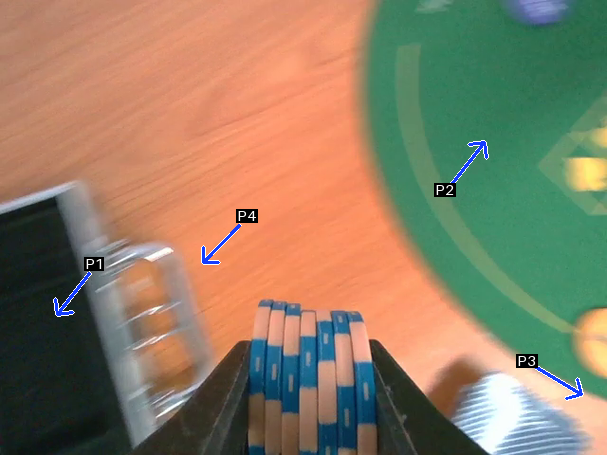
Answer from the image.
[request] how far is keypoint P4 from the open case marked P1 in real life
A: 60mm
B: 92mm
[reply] B
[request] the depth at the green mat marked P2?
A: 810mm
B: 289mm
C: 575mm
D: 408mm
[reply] B
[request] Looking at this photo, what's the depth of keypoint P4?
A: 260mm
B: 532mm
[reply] A
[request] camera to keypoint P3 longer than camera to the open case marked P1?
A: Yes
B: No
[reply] A
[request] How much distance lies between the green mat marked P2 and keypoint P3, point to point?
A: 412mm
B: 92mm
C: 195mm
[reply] C
